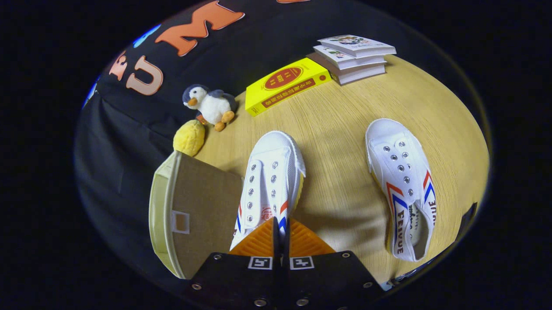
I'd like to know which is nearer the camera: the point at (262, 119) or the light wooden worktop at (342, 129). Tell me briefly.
The light wooden worktop at (342, 129) is closer to the camera.
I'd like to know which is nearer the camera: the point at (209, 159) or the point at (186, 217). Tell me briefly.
The point at (186, 217) is closer to the camera.
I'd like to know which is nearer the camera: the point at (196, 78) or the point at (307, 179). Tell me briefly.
The point at (307, 179) is closer to the camera.
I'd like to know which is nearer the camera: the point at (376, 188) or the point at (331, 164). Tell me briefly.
The point at (376, 188) is closer to the camera.
